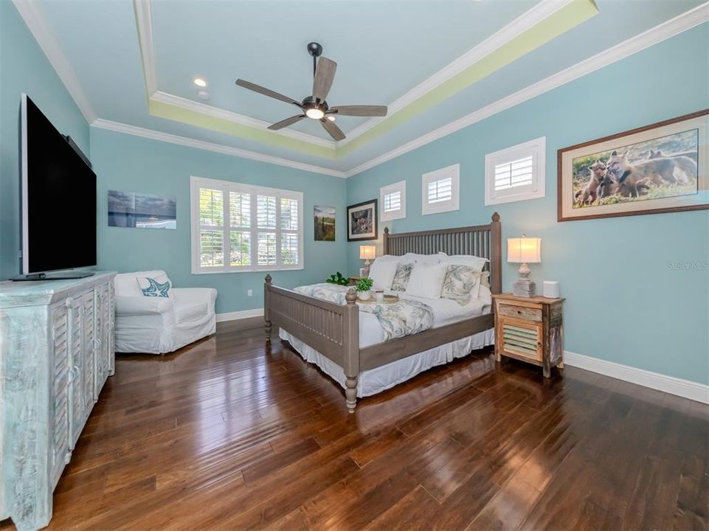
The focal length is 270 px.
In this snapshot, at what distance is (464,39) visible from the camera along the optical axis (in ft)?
8.79

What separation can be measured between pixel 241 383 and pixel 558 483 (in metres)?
2.31

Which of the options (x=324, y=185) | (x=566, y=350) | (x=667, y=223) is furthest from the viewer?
(x=324, y=185)

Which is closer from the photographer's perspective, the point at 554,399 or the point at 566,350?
the point at 554,399

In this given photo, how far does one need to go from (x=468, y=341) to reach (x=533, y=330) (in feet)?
2.18

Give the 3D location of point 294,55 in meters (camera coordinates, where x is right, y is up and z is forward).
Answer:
(-0.64, 2.23, 2.91)

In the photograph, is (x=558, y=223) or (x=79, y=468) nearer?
(x=79, y=468)

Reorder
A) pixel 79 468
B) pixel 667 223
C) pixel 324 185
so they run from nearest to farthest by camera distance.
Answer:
pixel 79 468
pixel 667 223
pixel 324 185

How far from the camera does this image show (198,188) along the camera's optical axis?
4496 millimetres

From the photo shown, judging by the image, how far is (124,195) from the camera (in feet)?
12.9

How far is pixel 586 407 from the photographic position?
6.68 feet

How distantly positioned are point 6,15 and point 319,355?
3.43 meters

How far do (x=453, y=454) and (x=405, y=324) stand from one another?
100 cm

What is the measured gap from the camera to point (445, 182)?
13.2 feet

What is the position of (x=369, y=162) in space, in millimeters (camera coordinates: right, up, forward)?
(305, 2024, 5375)

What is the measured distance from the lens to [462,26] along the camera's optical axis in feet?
8.27

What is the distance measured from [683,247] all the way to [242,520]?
11.5 ft

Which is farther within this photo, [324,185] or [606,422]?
[324,185]

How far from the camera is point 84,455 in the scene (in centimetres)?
158

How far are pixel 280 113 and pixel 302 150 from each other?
2.81ft

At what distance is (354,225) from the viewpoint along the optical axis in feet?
19.4

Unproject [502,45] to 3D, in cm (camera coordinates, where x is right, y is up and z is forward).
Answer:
(143, 214, 265)

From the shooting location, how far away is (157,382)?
2.48m
